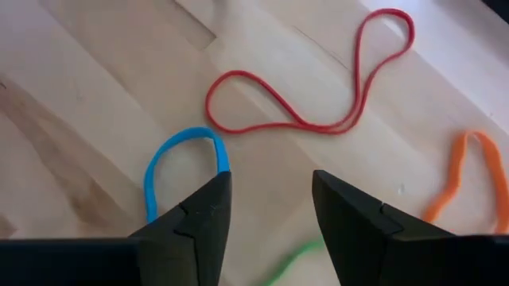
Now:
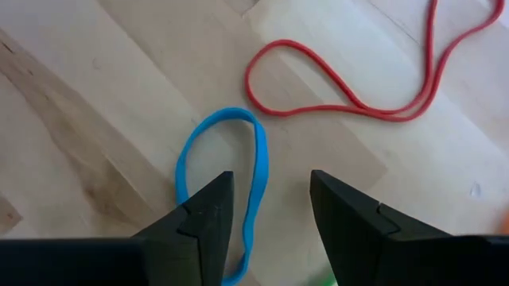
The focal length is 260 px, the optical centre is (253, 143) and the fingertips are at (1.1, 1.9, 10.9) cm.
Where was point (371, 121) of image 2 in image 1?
[312, 135]
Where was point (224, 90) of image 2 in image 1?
[188, 114]
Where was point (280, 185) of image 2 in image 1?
[242, 193]
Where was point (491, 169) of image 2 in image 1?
[411, 170]
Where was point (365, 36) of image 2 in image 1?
[304, 65]
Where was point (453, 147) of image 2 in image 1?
[381, 153]
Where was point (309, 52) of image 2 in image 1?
[258, 80]
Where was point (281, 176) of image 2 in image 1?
[241, 185]
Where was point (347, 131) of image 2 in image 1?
[293, 144]
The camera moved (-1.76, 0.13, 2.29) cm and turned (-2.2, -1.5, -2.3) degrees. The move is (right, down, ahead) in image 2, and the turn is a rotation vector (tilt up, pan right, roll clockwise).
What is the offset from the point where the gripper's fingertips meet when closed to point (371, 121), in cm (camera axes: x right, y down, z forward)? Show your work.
Same point in image 1: (312, 135)
Lens distortion: small
With the camera's turn undone = (312, 135) rotated by (2.2, 1.5, 2.3) degrees = (320, 127)
Shift in x = 320 - 371 = -51 px
Pixels from centre = 320 - 253 = 67 px
Depth = (focal length * move right - pixels from centre * move ahead) / shift = (260 * (-1.76) - 67 * 2.29) / (-51) = (-457.6 - 153.43) / (-51) = -611.03 / (-51) = 12.0 cm
Right of the camera = (x - centre x) * depth / focal length = (371 - 253) * 12.0 / 260 = 5.4 cm
Down from the camera = (y - centre y) * depth / focal length = (121 - 143) * 12.0 / 260 = -1.0 cm
From the fingertips = (right, down, depth) - fingertips = (5.4, -1.0, 12.0) - (1.1, 1.9, 10.9) = (4.3, -2.9, 1.1) cm
Between the fingers? no
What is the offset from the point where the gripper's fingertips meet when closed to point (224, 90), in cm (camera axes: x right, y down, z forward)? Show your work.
Same point in image 1: (188, 114)
Lens distortion: small
With the camera's turn undone = (188, 114) rotated by (2.2, 1.5, 2.3) degrees = (196, 102)
Shift in x = 196 - 224 = -28 px
Pixels from centre = 196 - 253 = -57 px
Depth = (focal length * move right - pixels from centre * move ahead) / shift = (260 * (-1.76) - (-57) * 2.29) / (-28) = (-457.6 - (-130.53)) / (-28) = -327.07 / (-28) = 11.7 cm
Right of the camera = (x - centre x) * depth / focal length = (224 - 253) * 11.7 / 260 = -1.3 cm
Down from the camera = (y - centre y) * depth / focal length = (90 - 143) * 11.7 / 260 = -2.4 cm
From the fingertips = (right, down, depth) - fingertips = (-1.3, -2.4, 11.7) - (1.1, 1.9, 10.9) = (-2.4, -4.3, 0.8) cm
Between the fingers? no
